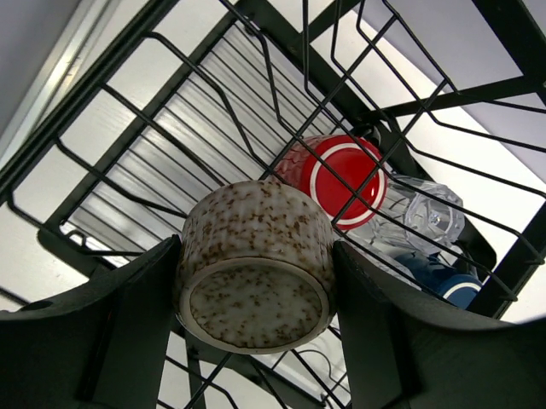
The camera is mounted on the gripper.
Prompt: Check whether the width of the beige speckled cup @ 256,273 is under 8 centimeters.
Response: Yes.

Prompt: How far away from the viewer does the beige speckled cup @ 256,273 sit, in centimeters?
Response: About 11.7 centimeters.

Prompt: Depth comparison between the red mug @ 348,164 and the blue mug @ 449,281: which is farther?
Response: The blue mug.

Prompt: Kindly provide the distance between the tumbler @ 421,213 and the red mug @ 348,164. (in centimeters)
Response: About 8.8 centimeters.

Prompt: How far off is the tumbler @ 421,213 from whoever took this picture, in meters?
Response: About 0.307 meters.

